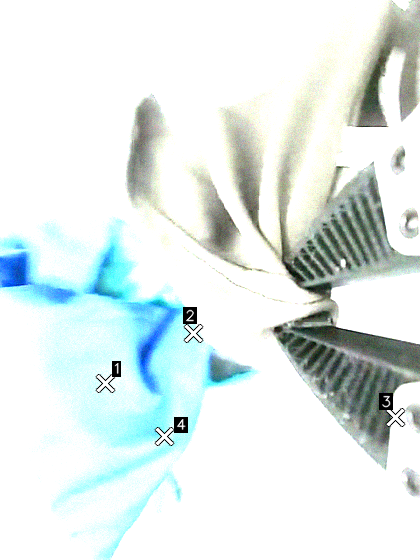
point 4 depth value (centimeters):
25.0
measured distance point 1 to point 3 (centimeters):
21.2
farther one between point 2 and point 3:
point 2
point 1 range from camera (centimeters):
25.6
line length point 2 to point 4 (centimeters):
6.7
